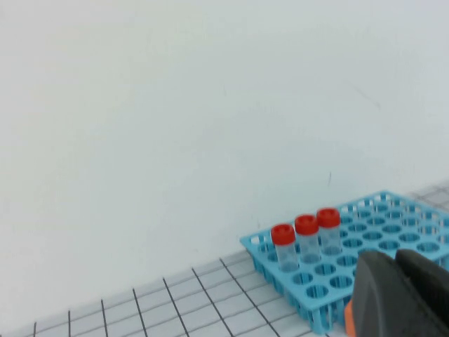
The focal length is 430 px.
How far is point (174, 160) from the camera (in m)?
0.606
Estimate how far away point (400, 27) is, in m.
0.686
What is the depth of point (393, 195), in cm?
67.7
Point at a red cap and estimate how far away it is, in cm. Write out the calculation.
Pixel: (283, 233)
Opposite edges: (271, 234), (294, 234)
Apparent size = 294 - 271 = 23 px
Physical size ≈ 2.7 cm
Distance = focal length * physical size / apparent size = 430 * 2.7 / 23 = 50.5 cm
